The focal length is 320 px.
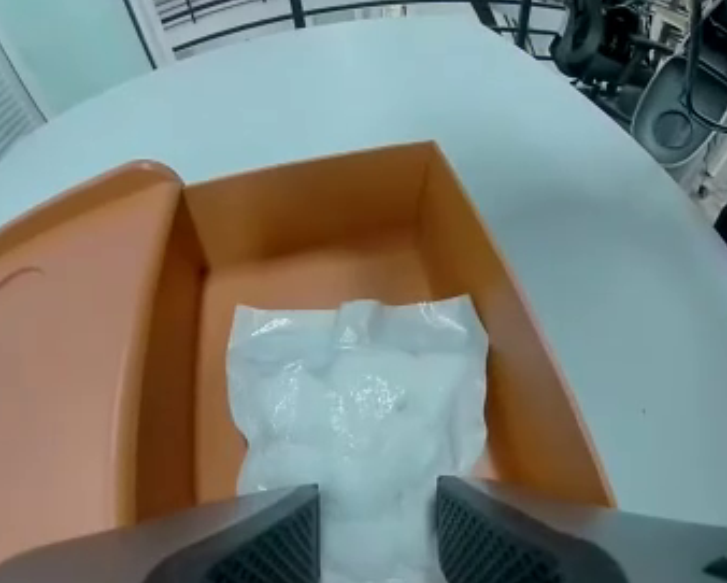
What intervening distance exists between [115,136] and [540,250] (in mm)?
474

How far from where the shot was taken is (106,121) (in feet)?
1.239

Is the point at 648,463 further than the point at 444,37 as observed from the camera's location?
No

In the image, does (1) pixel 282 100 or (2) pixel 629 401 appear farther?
(1) pixel 282 100

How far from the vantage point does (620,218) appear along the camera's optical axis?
17.3 cm

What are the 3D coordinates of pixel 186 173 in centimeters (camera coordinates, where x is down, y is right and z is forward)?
(-10.0, -14.9, 24.9)

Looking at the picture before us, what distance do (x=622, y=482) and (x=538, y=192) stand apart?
0.173m

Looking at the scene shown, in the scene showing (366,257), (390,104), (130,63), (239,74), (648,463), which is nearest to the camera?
(648,463)

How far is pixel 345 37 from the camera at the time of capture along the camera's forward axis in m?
0.426

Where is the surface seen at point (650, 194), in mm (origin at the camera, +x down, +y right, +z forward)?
(-75, 208, 184)

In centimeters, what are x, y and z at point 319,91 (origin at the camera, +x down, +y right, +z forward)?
(-20.6, -4.7, 30.7)

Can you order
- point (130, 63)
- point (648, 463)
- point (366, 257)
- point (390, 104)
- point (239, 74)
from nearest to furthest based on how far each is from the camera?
1. point (648, 463)
2. point (366, 257)
3. point (390, 104)
4. point (239, 74)
5. point (130, 63)

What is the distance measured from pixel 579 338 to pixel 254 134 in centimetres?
28.9

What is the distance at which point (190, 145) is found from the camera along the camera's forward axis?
0.277 m

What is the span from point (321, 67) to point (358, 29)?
0.195 meters

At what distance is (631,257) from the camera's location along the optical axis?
15.6 centimetres

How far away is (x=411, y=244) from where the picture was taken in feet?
0.600

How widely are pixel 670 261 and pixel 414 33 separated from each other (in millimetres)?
470

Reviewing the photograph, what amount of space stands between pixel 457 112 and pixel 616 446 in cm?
27.0

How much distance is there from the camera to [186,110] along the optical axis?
0.331m

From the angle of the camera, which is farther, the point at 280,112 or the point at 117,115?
the point at 117,115

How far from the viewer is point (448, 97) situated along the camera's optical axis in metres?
0.276

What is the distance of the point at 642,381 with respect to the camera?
0.117 m
